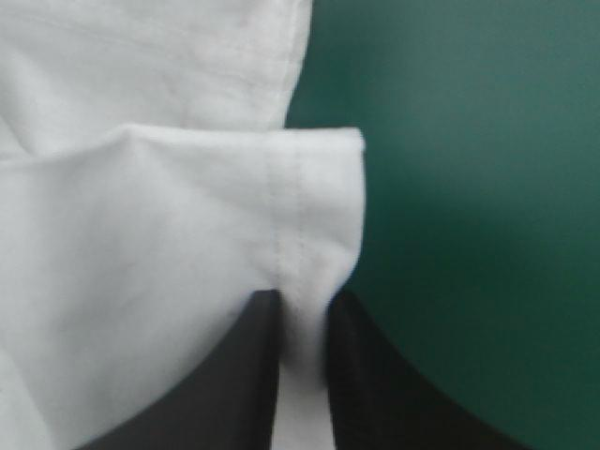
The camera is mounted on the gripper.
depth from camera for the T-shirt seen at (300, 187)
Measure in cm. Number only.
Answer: 12
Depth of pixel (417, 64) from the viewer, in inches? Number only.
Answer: 4
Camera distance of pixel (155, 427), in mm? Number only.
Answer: 63
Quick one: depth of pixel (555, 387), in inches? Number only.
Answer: 5
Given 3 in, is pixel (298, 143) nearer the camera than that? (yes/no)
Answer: no
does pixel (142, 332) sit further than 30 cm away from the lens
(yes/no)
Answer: no
